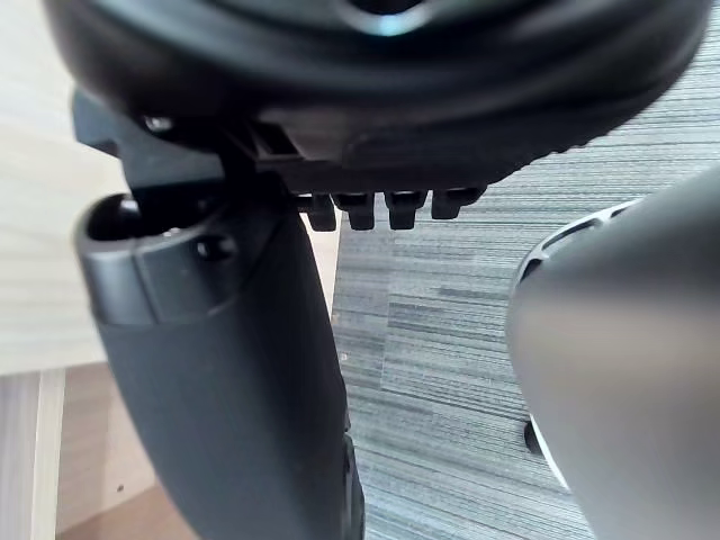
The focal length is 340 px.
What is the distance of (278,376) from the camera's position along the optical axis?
0.206ft

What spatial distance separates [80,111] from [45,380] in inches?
12.57

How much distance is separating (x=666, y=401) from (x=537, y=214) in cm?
51.6

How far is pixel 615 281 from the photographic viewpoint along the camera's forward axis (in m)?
0.115

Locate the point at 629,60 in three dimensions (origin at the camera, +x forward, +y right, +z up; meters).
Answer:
(0.046, 0.036, 0.030)

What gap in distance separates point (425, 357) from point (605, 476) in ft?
1.635

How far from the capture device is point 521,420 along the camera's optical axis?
1.814 feet

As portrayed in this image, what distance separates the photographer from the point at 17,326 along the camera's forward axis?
22.7 cm

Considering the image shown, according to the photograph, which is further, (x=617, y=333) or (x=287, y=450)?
(x=617, y=333)

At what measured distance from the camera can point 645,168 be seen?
50.6 centimetres

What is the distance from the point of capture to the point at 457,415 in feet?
1.936

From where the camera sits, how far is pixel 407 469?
61.5 centimetres

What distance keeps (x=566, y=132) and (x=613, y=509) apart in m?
0.142

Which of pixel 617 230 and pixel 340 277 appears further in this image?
pixel 340 277

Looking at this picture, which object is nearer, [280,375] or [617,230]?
[280,375]

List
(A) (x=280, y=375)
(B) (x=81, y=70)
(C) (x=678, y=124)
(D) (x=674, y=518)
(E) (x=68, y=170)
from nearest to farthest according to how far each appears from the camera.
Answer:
1. (B) (x=81, y=70)
2. (A) (x=280, y=375)
3. (D) (x=674, y=518)
4. (E) (x=68, y=170)
5. (C) (x=678, y=124)

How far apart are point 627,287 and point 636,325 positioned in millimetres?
13

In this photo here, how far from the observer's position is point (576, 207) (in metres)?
0.539

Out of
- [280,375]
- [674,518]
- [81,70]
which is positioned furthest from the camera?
[674,518]

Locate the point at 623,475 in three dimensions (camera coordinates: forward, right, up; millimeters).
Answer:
(116, 89, -69)

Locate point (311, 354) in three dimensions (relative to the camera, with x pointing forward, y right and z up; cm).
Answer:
(7.1, -1.2, -1.7)

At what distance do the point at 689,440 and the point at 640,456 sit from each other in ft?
0.058

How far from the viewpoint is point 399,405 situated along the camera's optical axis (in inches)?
24.71
